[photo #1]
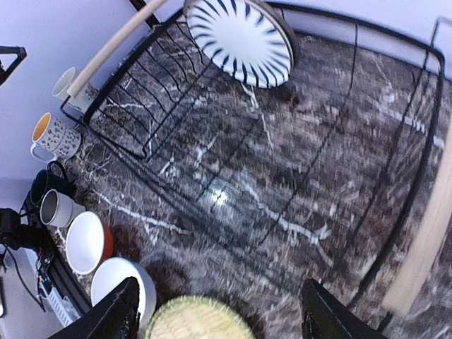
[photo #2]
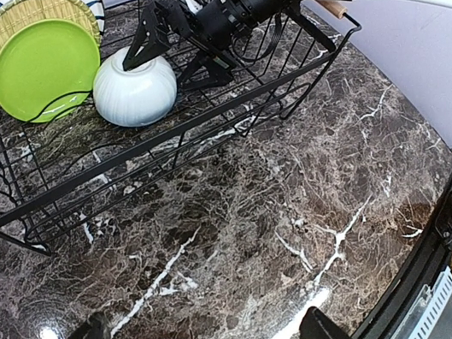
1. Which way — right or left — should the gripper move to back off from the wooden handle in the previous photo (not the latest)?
right
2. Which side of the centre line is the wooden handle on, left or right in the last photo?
right
